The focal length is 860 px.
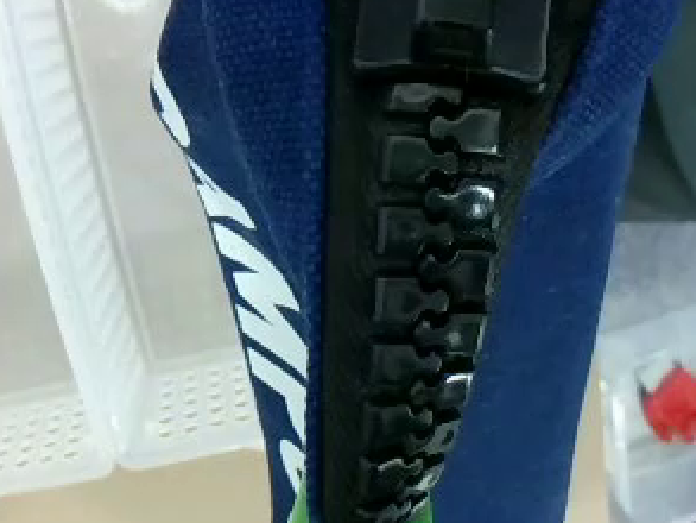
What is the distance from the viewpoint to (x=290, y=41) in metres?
0.091

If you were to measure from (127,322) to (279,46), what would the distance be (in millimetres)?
335

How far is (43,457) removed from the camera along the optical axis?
14.57 inches

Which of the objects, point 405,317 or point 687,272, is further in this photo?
point 687,272

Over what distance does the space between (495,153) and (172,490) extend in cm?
40.5

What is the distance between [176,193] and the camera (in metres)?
0.402

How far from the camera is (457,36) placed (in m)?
0.082

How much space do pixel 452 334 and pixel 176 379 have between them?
1.124 feet

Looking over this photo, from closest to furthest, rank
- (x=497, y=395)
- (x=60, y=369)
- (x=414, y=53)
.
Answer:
(x=414, y=53) < (x=497, y=395) < (x=60, y=369)

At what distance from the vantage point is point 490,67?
3.27 inches

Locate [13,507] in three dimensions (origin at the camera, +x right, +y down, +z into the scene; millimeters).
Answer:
(-186, 136, 441)

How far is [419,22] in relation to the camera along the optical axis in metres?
0.082

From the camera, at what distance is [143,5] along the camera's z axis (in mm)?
375

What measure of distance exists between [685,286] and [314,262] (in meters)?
1.524

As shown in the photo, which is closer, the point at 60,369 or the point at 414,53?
the point at 414,53

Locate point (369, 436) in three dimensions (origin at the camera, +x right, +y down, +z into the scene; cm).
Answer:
(0.2, 2.0, 9.9)

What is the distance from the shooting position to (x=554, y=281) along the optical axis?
0.117m

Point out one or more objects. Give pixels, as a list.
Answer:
- pouch (587,112)
